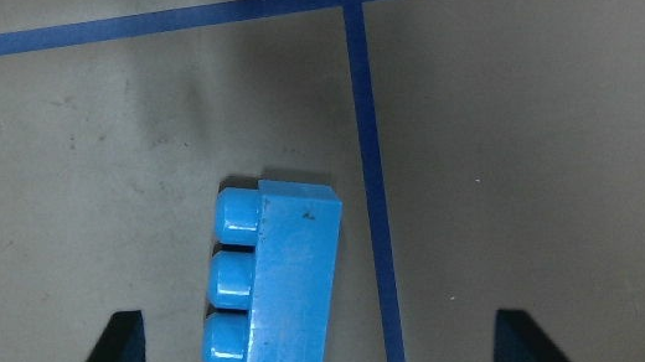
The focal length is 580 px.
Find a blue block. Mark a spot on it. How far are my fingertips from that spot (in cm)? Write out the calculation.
Where the fingertips would meet: at (323, 320), depth ~ 16.0 cm
Blue block: at (266, 331), depth ~ 26.8 cm
Ahead = object depth - fingertip depth = 26.8 - 16.0 = 10.8 cm
Right of the fingertips ~ -1.8 cm
Down from the fingertips ~ 4.4 cm
Straight-line distance = sqrt(ahead**2 + right**2 + down**2) = sqrt(10.8**2 + (-1.8)**2 + 4.4**2) = 11.8 cm
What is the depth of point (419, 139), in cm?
29.6
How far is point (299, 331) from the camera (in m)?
0.269
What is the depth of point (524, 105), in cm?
29.9
